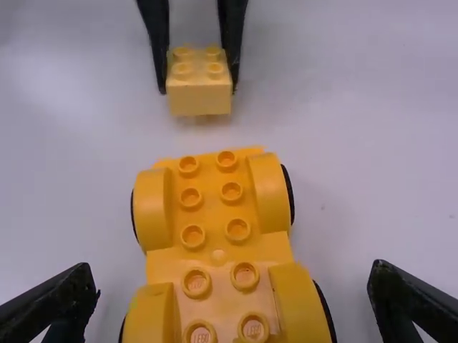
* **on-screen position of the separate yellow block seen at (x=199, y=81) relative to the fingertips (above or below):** above
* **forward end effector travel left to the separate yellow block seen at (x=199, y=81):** 75 mm
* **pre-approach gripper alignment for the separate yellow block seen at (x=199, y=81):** 16 mm to the left, then 54 mm up
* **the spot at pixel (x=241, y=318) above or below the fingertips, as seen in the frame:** below
